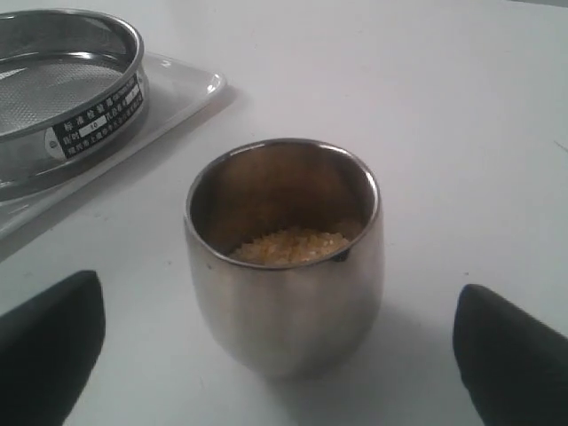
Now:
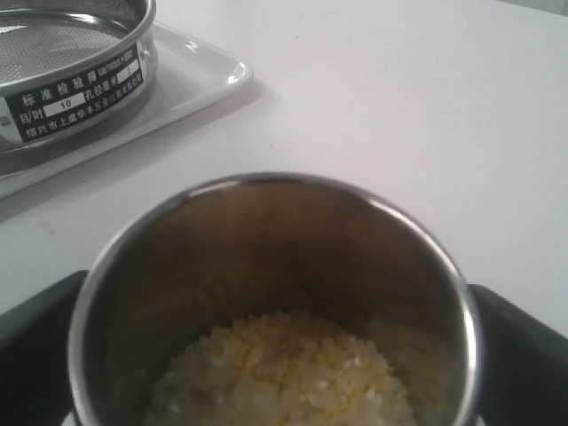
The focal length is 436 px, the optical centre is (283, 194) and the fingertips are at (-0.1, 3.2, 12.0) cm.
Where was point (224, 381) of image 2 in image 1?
[260, 263]
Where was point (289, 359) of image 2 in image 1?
[292, 247]
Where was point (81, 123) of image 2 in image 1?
[105, 139]
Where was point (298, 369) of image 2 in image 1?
[298, 250]
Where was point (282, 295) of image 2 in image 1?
[281, 221]
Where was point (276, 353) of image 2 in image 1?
[283, 246]
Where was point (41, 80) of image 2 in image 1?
[76, 110]
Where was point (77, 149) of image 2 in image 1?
[104, 160]
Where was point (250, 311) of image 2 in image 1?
[263, 233]
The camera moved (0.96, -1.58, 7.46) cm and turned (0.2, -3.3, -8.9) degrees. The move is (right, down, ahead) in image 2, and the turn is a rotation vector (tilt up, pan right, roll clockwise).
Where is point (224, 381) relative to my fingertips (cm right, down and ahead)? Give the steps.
In image 1: (260, 263)
Lens distortion: small
Corrected for the turn = (260, 263) rotated by (-0.2, 3.3, 8.9) degrees = (275, 262)
Disparity in y = 262 - 381 = -119 px
Pixels from centre = 262 - 194 = 68 px
Depth = (focal length * move down - pixels from centre * move ahead) / disparity = (436 * (-1.58) - 68 * 7.46) / (-119) = (-688.88 - 507.28) / (-119) = -1196.16 / (-119) = 10.1 cm
Right of the camera = (x - centre x) * depth / focal length = (224 - 283) * 10.1 / 436 = -1.4 cm
Down from the camera = (y - centre y) * depth / focal length = (381 - 194) * 10.1 / 436 = 4.3 cm
Offset = (right, down, depth) - fingertips = (-1.4, 4.3, 10.1) - (-0.1, 3.2, 12.0) = (-1.3, 1.1, -1.9) cm
If I closed now, would that point be between the fingertips? yes
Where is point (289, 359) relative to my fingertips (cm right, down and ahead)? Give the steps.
In image 1: (292, 247)
Lens distortion: small
Corrected for the turn = (292, 247) rotated by (-0.2, 3.3, 8.9) degrees = (309, 251)
Disparity in y = 251 - 359 = -108 px
Pixels from centre = 251 - 194 = 57 px
Depth = (focal length * move down - pixels from centre * move ahead) / disparity = (436 * (-1.58) - 57 * 7.46) / (-108) = (-688.88 - 425.22) / (-108) = -1114.1 / (-108) = 10.3 cm
Right of the camera = (x - centre x) * depth / focal length = (289 - 283) * 10.3 / 436 = 0.1 cm
Down from the camera = (y - centre y) * depth / focal length = (359 - 194) * 10.3 / 436 = 3.9 cm
Offset = (right, down, depth) - fingertips = (0.1, 3.9, 10.3) - (-0.1, 3.2, 12.0) = (0.2, 0.7, -1.7) cm
If I closed now, would that point be between the fingertips? yes
